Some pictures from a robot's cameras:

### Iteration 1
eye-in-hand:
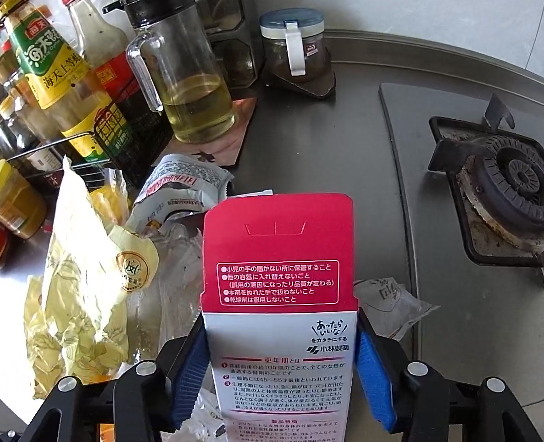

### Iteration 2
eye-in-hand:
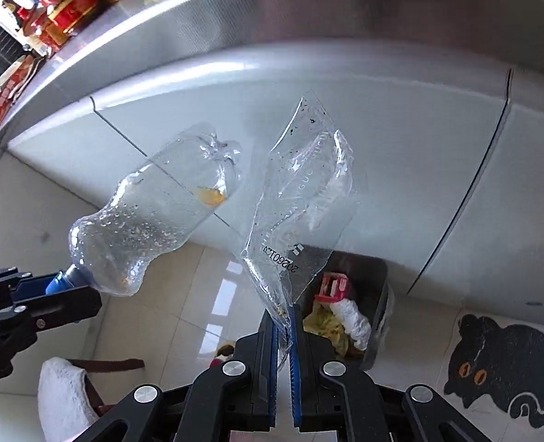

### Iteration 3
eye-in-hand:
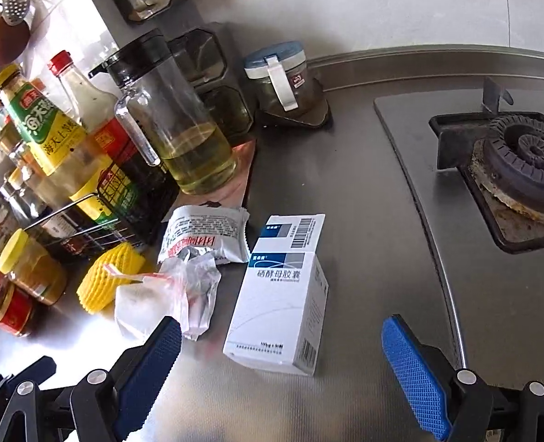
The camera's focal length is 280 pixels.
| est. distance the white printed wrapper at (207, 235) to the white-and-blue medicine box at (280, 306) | 98 millimetres. |
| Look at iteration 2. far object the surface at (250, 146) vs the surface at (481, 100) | The surface at (250, 146). |
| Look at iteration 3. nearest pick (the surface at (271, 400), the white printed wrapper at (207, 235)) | The surface at (271, 400). |
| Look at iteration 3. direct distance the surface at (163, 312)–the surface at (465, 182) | 275 millimetres. |
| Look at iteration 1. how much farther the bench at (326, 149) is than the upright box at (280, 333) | 196 millimetres. |
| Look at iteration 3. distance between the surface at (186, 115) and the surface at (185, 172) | 66 millimetres. |
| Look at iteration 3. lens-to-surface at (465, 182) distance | 208 millimetres. |
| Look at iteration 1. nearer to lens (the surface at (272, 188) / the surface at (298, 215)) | The surface at (298, 215). |
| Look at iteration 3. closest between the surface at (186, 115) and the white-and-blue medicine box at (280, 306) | The white-and-blue medicine box at (280, 306). |
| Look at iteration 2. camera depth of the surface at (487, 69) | 100 millimetres. |
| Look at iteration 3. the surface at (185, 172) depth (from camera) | 304 millimetres. |
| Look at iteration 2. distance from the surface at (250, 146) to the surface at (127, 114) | 143 millimetres. |
